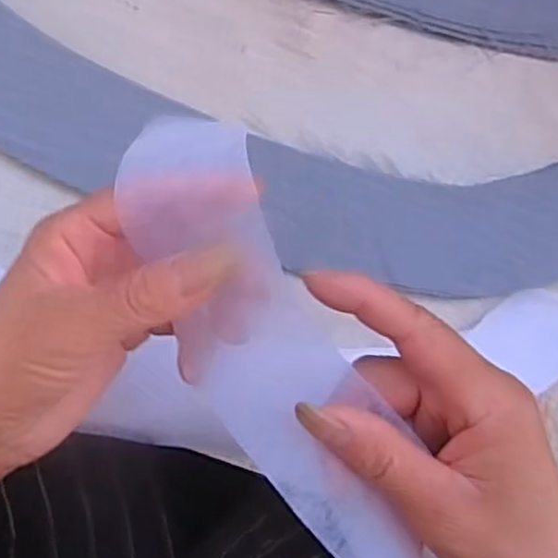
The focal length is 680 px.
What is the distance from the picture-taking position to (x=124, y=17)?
324 mm

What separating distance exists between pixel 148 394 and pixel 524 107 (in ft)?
0.851

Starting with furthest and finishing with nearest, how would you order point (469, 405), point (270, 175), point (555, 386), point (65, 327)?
1. point (555, 386)
2. point (270, 175)
3. point (469, 405)
4. point (65, 327)

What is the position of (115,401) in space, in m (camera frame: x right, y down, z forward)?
(-0.081, 0.060, 0.336)

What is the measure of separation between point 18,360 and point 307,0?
9.51 inches

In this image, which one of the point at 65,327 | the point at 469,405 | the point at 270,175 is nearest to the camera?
the point at 65,327

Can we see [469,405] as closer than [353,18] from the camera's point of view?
Yes

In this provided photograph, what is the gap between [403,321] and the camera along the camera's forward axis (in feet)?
0.801

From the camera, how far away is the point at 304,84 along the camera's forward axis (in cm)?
35.3

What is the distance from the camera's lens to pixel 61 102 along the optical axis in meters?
0.317

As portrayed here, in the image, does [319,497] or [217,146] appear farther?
[319,497]

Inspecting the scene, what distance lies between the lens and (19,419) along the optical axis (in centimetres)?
22.6

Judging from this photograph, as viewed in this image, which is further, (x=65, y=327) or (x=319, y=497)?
(x=319, y=497)

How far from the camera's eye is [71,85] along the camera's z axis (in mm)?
318

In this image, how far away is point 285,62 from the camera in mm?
348

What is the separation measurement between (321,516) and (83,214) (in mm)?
137

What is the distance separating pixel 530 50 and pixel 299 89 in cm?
13.4

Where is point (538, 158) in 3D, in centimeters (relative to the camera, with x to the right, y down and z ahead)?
(14.4, -6.9, 39.3)

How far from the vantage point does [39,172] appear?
32.2 centimetres

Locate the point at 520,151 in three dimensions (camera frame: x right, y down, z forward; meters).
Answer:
(0.134, -0.073, 0.391)

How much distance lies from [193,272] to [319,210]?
0.507ft

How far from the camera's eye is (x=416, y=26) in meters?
0.364
